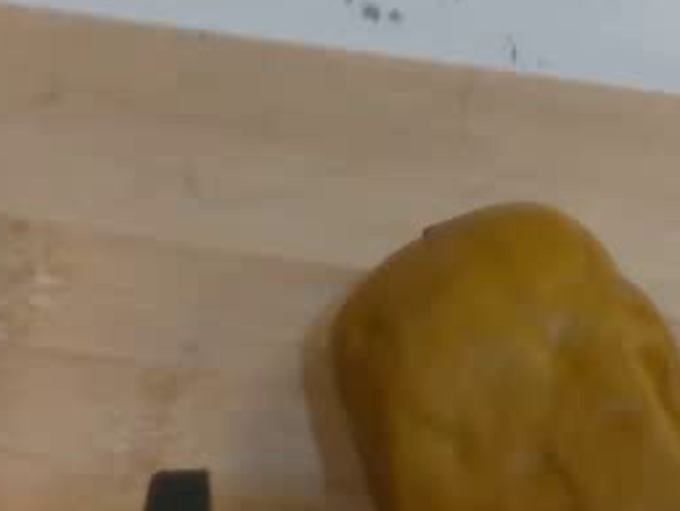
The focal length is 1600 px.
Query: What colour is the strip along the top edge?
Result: White with dark specks
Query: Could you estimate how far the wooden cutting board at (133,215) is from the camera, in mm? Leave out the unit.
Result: 312
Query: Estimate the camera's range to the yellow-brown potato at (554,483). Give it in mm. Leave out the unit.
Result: 249
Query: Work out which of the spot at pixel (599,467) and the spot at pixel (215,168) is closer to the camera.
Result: spot at pixel (599,467)
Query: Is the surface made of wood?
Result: Yes, it looks like light-coloured wood.
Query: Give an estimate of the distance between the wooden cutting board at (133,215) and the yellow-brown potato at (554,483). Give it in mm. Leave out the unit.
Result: 106
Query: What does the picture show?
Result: A blurry close-up of a lumpy, yellow-brown, potato-like object on a pale wooden surface, with a white area along the top.
